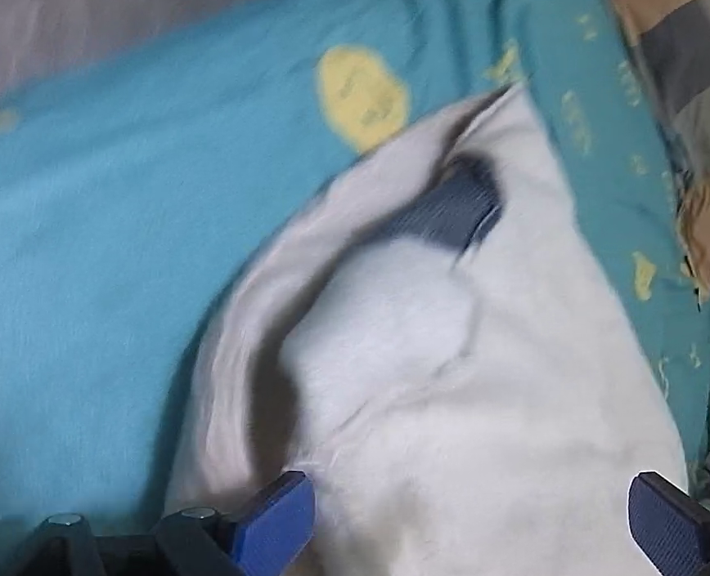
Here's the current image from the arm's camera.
Depth to the point at (x=679, y=38), please. -> 92.3cm
Camera-to-point at (x=452, y=337) range? -> 22.1cm
What is the depth value of the point at (x=208, y=212)? -> 25.0cm
I'd like the distance from the camera to the point at (x=195, y=262). -> 23.8cm
Estimate depth: the point at (x=164, y=382). -> 21.2cm
What distance separates the point at (x=110, y=261) from the camera? -> 21.4cm
Can you estimate how far the point at (x=452, y=337) is from the point at (x=323, y=390)? -> 6.0cm
What's the distance to the point at (x=323, y=390) from the camera position? -> 18.4cm
